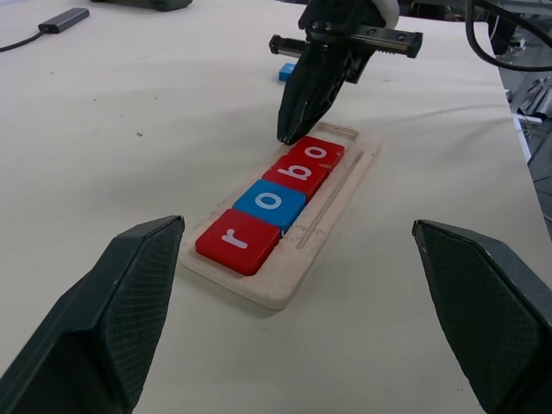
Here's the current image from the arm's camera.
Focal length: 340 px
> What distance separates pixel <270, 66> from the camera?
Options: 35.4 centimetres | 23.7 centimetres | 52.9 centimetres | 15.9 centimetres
35.4 centimetres
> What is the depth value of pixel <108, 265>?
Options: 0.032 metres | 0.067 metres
0.067 metres
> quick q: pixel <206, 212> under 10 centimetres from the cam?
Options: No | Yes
No
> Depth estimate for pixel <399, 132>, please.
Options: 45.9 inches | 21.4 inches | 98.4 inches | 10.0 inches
10.0 inches
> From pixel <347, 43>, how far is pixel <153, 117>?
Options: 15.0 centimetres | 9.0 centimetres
15.0 centimetres
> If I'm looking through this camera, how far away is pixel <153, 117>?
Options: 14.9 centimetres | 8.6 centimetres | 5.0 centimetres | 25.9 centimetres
25.9 centimetres
